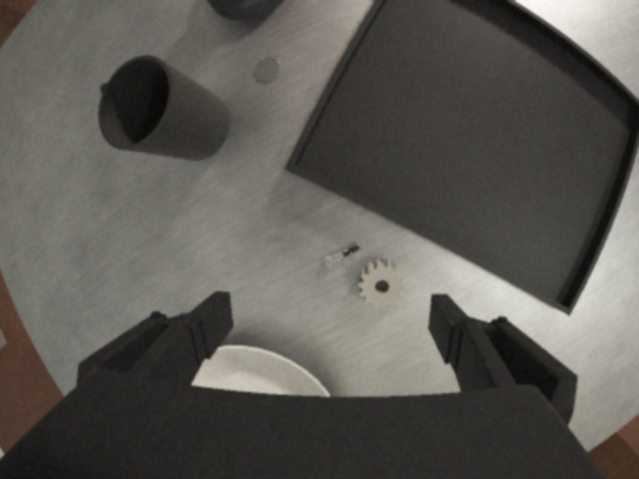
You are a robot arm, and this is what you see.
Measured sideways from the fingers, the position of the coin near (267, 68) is 6.3 cm left.
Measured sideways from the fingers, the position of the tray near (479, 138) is 12.6 cm right.
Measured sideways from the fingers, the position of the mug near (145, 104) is 15.9 cm left.
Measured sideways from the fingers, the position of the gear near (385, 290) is 4.1 cm right.
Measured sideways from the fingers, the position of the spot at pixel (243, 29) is 9.0 cm left.
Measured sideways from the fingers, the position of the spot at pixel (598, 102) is 27.2 cm right.
